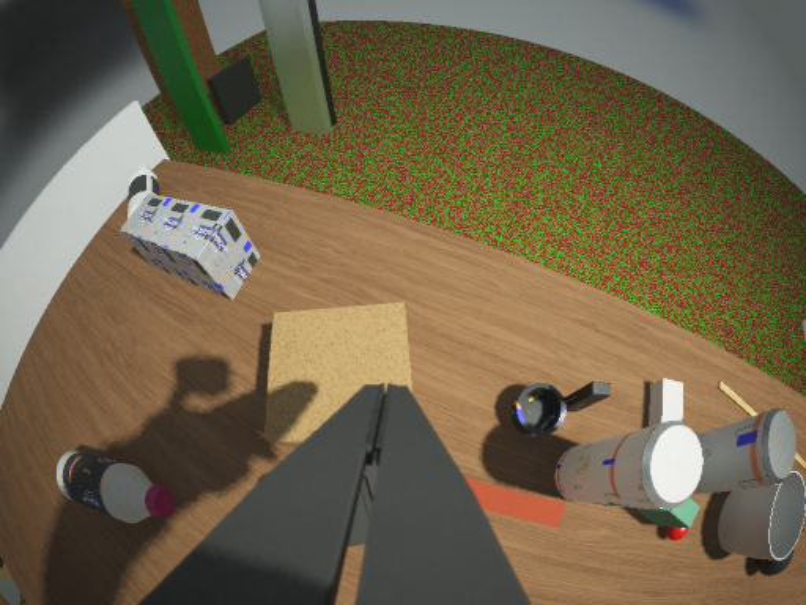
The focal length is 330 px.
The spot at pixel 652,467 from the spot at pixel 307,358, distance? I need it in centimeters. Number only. 23.5
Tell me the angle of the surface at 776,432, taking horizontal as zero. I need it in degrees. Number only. 2
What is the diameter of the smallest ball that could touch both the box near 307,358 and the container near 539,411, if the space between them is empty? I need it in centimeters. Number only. 8.5
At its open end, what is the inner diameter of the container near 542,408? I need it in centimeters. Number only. 3.7
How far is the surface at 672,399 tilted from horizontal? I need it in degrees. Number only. 0
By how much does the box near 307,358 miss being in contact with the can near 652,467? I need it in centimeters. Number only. 12.6
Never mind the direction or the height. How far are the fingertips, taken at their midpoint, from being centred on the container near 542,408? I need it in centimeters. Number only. 11.8
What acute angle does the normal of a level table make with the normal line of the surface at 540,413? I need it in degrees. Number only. 1
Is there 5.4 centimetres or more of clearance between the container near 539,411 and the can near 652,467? no
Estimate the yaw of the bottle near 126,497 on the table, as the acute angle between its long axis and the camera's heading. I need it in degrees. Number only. 88
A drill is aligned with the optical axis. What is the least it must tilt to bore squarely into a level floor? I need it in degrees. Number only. 29
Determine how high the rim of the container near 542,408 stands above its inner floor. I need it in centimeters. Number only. 2.2
